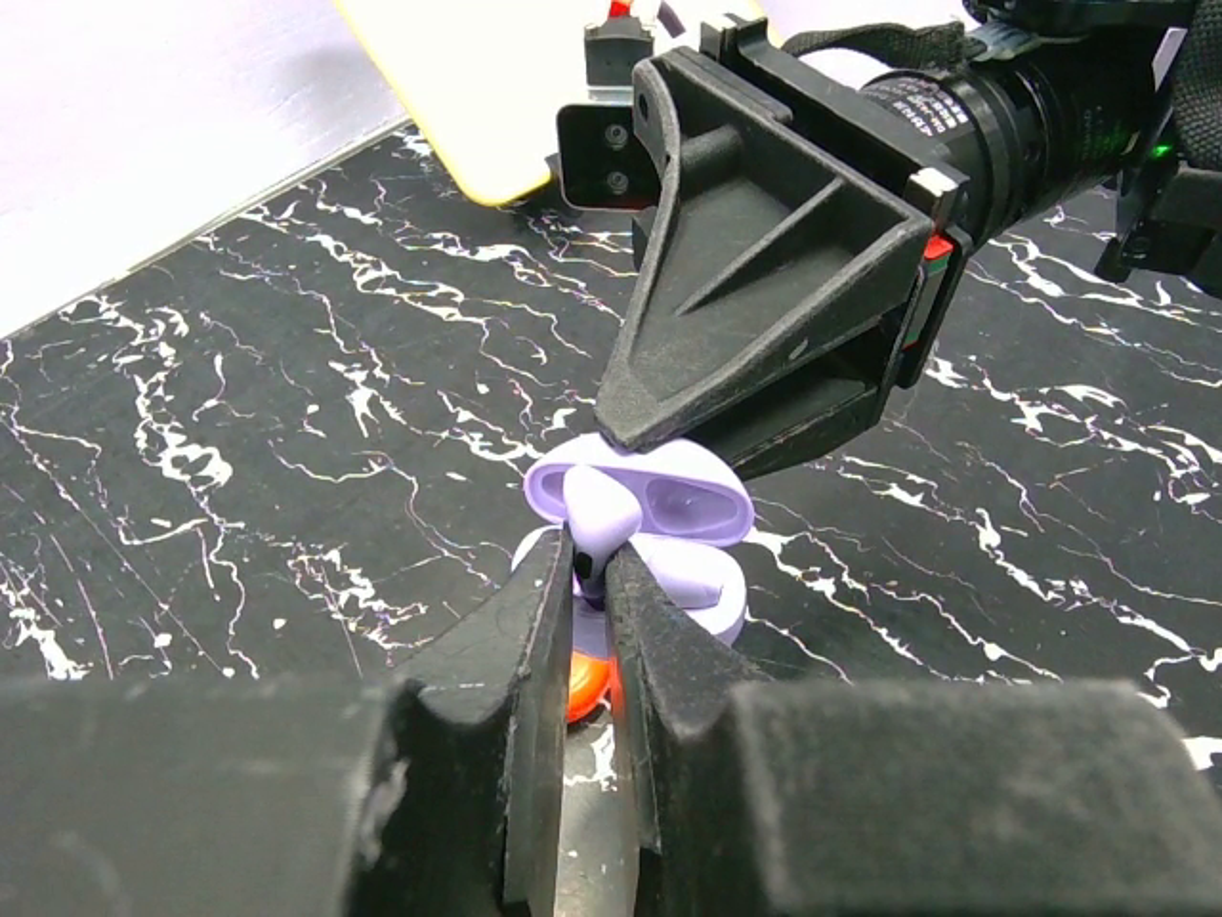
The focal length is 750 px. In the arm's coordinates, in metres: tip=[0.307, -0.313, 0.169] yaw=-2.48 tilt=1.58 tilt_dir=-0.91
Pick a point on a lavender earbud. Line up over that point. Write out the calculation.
Lavender earbud: at (602, 533)
Where the gripper would land: (587, 558)
Error right in the image ≈ 0.003 m
Error up in the image ≈ -0.001 m
Image right, in the arm's axes = (cos(yaw), sin(yaw)) = (cos(-2.48), sin(-2.48)) = (-0.789, -0.614)
Image up, in the arm's axes = (-sin(yaw), cos(yaw)) = (0.614, -0.789)
Move = error right * image right + error up * image up = 0.003 * (-0.789, -0.614) + (-0.001) * (0.614, -0.789) = (-0.003, -0.001) m
Target = tip + move = (0.307, -0.313) + (-0.003, -0.001) = (0.304, -0.314) m
Length of the move = sqrt((-0.003)^2 + (-0.001)^2) = 0.003 m
Lined up to begin with (within 0.02 m)? 0.003 < 0.02, so yes
